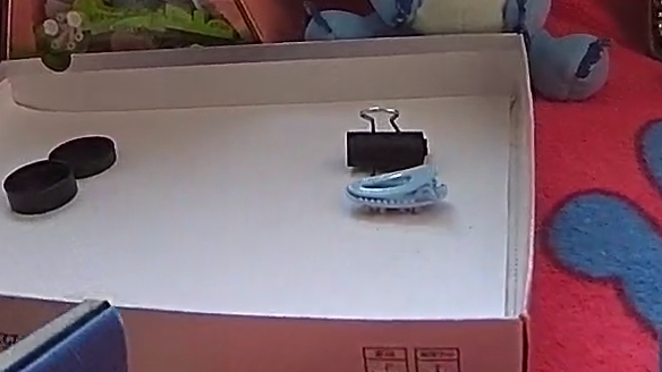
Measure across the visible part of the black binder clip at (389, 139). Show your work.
Actual size ≈ 3.4 cm
Edges: (347, 139), (425, 139)
Apparent size = 425 − 347 = 78 px
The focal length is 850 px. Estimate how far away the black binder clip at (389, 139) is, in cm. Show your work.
Distance from the camera = focal length × actual size ÷ apparent size = 850 × 3.4 ÷ 78 = 37.1 cm
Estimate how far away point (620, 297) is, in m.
0.275
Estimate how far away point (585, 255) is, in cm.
29.9
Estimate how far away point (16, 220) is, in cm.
34.9
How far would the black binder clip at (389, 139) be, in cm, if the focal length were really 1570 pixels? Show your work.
Distance from the camera = focal length × actual size ÷ apparent size = 1570 × 3.4 ÷ 78 = 68.4 cm
